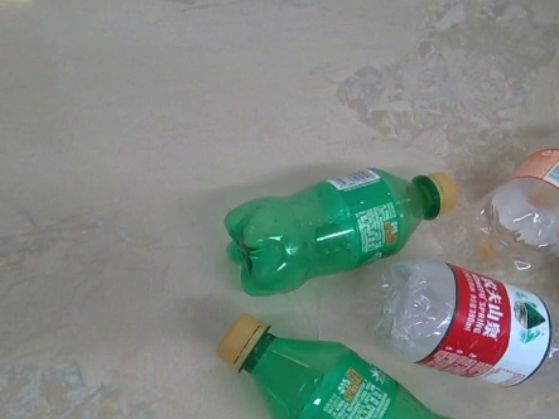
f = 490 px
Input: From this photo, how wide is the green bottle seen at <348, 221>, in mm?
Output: 58 millimeters
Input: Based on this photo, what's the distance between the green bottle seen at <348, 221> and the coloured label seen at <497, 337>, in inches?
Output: 4.2 inches
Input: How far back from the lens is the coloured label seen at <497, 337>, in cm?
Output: 27.0 centimeters
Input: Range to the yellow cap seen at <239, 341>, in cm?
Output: 27.4 centimeters
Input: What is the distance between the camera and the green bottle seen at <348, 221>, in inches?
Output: 11.7 inches
